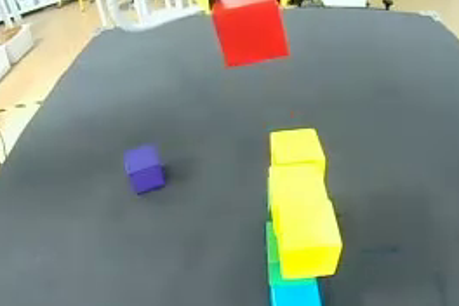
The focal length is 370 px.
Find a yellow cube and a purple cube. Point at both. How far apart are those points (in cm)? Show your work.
Yellow cube: pixel (291, 145), depth ≈ 22.8 cm
Purple cube: pixel (141, 162), depth ≈ 32.2 cm
Difference across the image ≈ 12.0 cm
Depth difference = 32.2 - 22.8 = 9.4 cm
Total distance = √(difference across the image² + depth difference²) = √(12.0² + 9.4²) = 15.2 cm
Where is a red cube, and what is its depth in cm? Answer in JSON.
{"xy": [249, 18], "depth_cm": 15.2}
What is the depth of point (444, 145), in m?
0.345
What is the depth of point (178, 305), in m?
0.259
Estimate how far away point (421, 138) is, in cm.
35.5
